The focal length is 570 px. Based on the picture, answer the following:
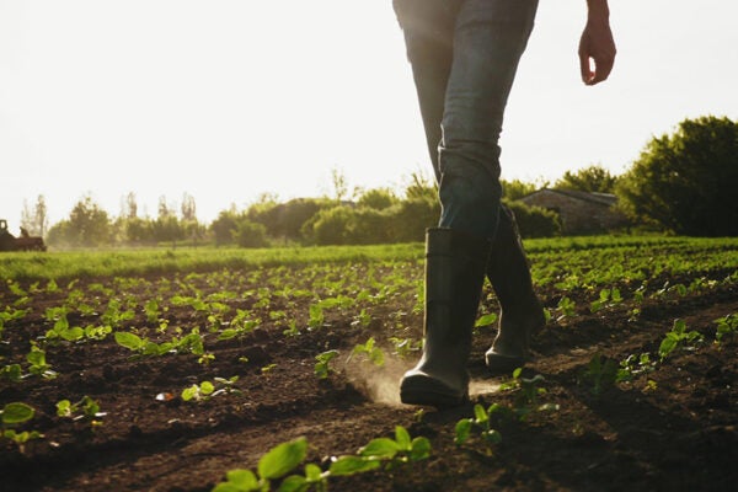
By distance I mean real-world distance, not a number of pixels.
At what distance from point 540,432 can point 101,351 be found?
7.66ft

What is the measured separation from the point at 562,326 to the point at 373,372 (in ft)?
3.97

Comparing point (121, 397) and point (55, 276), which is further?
point (55, 276)

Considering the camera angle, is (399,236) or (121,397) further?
(399,236)

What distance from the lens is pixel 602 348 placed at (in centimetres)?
255

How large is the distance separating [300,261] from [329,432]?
12919 mm

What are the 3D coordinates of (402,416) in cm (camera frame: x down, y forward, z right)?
(49, 164, 10)

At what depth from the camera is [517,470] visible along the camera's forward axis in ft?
3.83

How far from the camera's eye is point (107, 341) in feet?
10.7

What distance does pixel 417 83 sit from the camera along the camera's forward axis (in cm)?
228

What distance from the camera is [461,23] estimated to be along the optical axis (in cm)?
192

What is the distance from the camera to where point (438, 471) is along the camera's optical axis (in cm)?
117

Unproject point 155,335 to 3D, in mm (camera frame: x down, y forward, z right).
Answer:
(544, 3504, -1302)

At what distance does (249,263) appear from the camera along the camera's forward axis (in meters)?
14.2

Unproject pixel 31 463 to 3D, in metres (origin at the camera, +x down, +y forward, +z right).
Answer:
(0.52, 1.37, -0.80)

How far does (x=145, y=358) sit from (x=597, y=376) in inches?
76.6

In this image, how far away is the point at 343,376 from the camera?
221 cm

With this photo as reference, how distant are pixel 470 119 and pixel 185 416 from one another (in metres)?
1.29

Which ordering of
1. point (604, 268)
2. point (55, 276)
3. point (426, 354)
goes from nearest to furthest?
point (426, 354) → point (604, 268) → point (55, 276)

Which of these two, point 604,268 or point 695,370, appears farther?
point 604,268

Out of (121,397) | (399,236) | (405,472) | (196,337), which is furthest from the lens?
(399,236)

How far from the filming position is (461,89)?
187cm

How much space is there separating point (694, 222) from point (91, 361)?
38.8 metres
